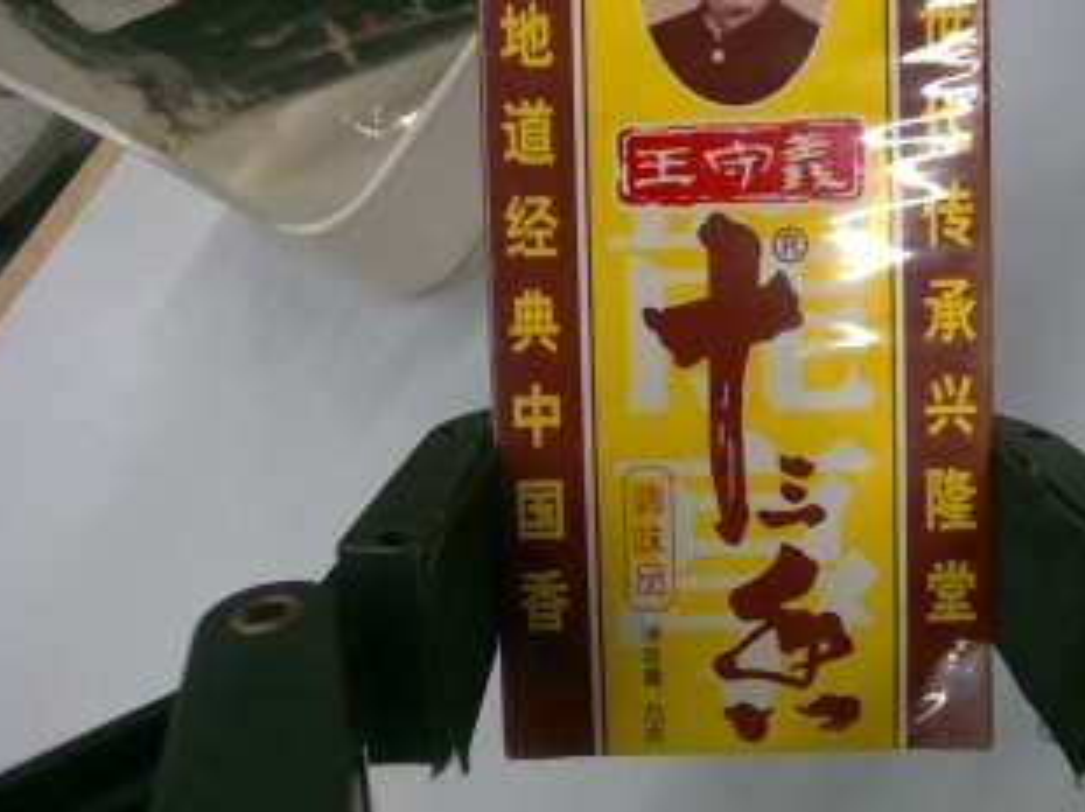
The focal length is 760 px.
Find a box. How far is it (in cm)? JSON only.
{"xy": [740, 141], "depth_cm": 7.9}
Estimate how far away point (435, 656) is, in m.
0.065
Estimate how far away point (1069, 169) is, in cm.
18.3
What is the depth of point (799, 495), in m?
0.081
